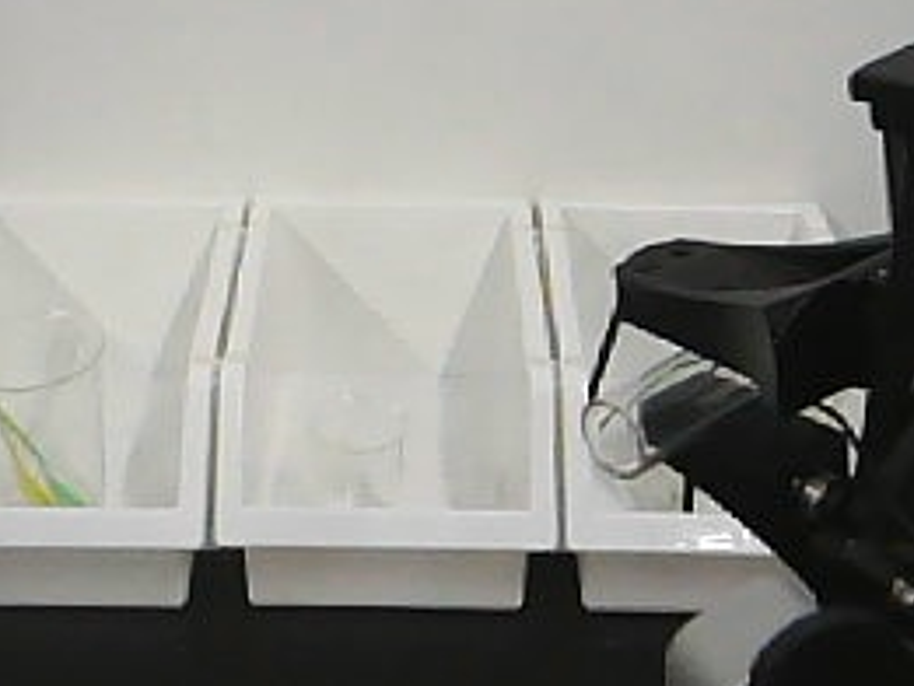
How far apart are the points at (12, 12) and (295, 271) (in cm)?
20.9
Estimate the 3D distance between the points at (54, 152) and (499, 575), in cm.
34.4
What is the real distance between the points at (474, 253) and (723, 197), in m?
0.140
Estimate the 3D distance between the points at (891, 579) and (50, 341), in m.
0.738
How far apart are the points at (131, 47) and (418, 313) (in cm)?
21.8
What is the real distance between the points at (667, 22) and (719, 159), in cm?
8.4
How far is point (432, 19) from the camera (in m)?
0.914
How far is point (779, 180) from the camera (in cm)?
94.5
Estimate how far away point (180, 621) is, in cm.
80.6
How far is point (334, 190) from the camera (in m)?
0.957
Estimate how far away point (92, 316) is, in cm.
96.9
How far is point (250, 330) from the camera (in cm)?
83.1
